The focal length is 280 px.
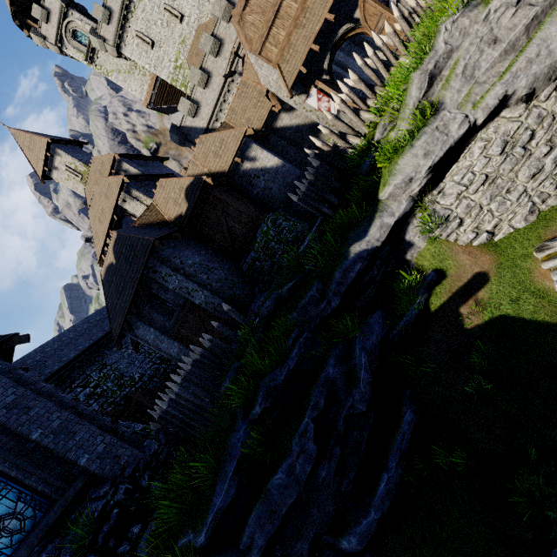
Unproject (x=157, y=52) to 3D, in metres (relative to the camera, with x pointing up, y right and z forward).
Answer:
(26.94, -14.38, 33.22)

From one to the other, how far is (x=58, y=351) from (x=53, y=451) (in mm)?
18451

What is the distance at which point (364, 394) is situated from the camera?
22.7ft

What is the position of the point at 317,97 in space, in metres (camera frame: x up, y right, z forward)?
(9.78, 2.10, 15.09)

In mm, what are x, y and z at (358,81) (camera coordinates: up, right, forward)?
(7211, 2913, 10188)

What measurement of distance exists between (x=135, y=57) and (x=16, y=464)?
140 feet

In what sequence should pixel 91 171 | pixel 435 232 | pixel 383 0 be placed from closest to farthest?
pixel 435 232
pixel 383 0
pixel 91 171

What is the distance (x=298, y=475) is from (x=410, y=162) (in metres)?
8.67

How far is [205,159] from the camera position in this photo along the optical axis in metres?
18.2

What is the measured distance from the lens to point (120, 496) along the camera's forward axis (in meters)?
7.50

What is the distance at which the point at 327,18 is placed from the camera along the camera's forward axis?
1338cm

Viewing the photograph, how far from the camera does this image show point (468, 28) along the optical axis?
24.7 feet

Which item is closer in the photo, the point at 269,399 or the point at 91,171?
the point at 269,399

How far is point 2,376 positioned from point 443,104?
15458mm

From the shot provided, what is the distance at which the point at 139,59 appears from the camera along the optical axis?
33812mm

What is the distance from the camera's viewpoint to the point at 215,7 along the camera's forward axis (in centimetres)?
2591

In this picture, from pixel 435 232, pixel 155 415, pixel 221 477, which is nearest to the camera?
pixel 221 477

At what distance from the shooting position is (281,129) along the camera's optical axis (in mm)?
18797

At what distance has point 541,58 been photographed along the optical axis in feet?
22.2

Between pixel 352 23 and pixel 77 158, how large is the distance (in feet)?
81.3

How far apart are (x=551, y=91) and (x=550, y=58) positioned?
0.84m

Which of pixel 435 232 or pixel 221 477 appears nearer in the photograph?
pixel 221 477
